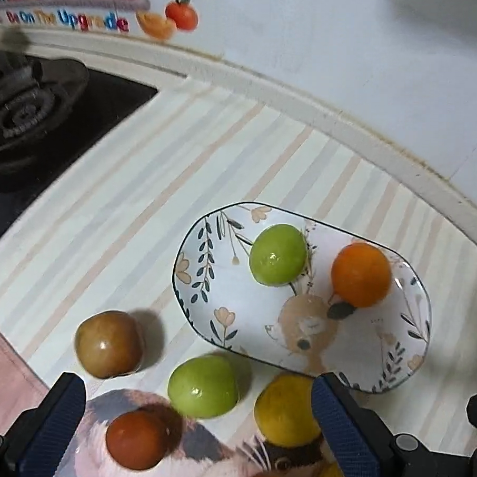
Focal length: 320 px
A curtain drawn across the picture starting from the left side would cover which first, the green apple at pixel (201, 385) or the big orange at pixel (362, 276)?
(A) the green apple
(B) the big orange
A
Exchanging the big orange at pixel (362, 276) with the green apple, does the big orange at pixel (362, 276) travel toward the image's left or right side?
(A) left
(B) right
A
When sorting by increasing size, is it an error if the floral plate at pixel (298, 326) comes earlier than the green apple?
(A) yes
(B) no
A
